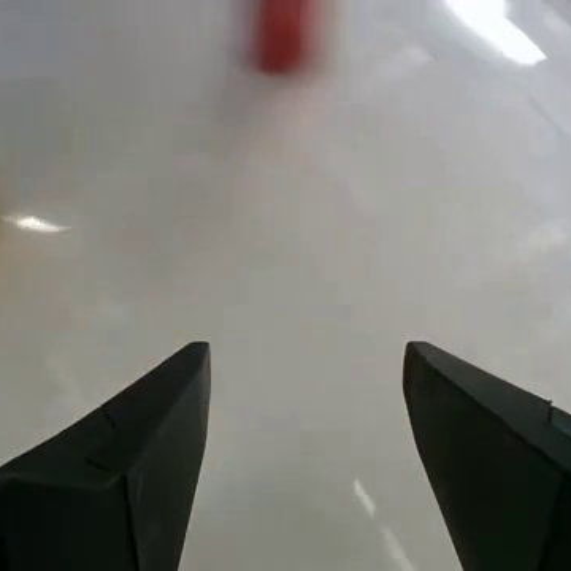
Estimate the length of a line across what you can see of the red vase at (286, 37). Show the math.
True size ≈ 3.9 cm
Opposite edges: (254, 37), (313, 37)
Size in the image = 313 - 254 = 59 px
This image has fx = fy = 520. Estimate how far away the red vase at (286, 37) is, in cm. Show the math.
Distance = focal length × true size / size in the image = 520 × 3.9 / 59 = 34.4 cm
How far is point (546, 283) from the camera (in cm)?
29.2
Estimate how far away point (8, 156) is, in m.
0.326
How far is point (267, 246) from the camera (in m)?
0.300
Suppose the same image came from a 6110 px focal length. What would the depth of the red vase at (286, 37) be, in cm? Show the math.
Distance = focal length × true size / size in the image = 6110 × 3.9 / 59 = 403.9 cm
